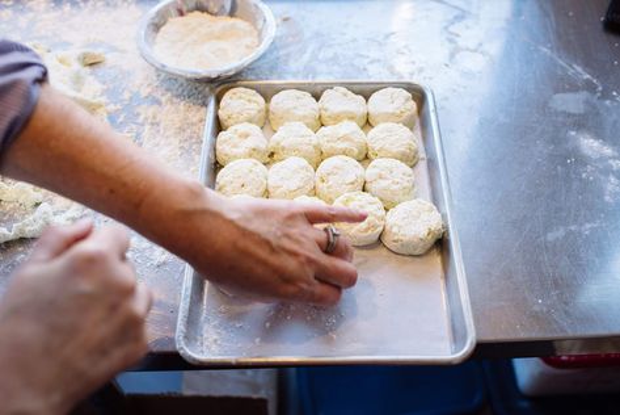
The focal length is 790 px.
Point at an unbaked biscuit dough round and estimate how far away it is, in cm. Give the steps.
Pixel: (412, 227)
Edge pixels: (384, 243), (438, 213)
Span in the image = √((438 - 384)² + (243 - 213)²) = 62 px
Physical span ≈ 7.5 cm
Depth = focal length · physical span / span in the image = 790 · 7.5 / 62 = 95.6 cm
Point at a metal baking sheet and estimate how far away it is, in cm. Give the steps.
Pixel: (363, 310)
Edge pixels: (180, 352), (455, 231)
Span in the image = √((455 - 180)² + (352 - 231)²) = 300 px
Physical span ≈ 35.1 cm
Depth = focal length · physical span / span in the image = 790 · 35.1 / 300 = 92.4 cm
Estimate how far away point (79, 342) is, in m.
0.69
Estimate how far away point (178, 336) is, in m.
0.88
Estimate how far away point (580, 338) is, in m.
0.90
